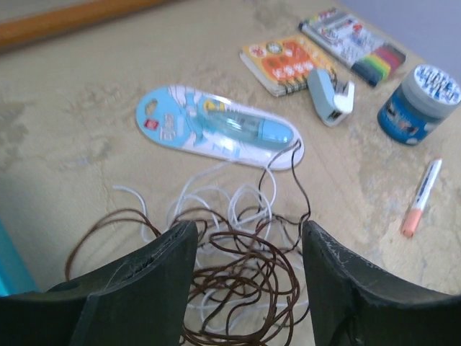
In this picture, how far from the camera is the stapler? 34.1cm
how wide the stapler is? 4.7cm
